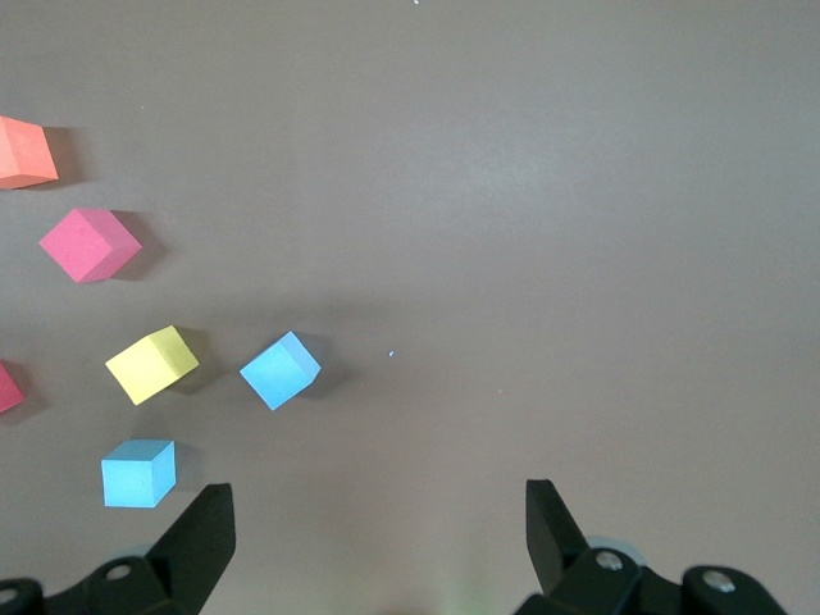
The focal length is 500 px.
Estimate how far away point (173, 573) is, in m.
0.113
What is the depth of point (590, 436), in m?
0.640
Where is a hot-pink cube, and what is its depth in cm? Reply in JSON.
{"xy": [90, 244], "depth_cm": 54.2}
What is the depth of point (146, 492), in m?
0.587
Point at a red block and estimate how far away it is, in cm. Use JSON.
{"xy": [9, 393], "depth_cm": 62.0}
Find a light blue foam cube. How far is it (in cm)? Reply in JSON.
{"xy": [141, 468], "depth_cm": 58.2}
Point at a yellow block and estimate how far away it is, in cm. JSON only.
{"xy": [149, 365], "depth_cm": 56.2}
